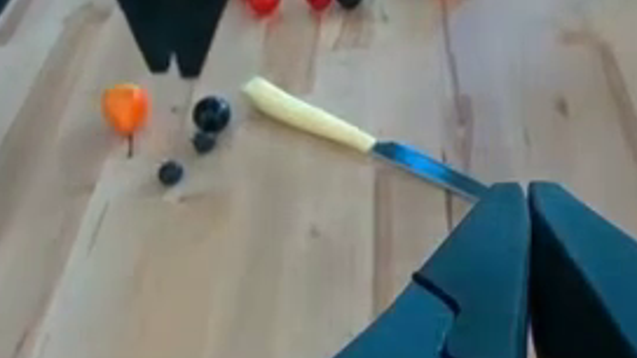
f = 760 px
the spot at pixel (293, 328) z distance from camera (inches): 16.3
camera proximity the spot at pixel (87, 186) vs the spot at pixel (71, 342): spot at pixel (71, 342)
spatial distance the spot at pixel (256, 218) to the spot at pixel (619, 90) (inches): 10.0
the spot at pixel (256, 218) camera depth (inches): 18.6
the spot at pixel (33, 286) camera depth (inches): 18.3
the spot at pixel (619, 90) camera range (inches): 19.5
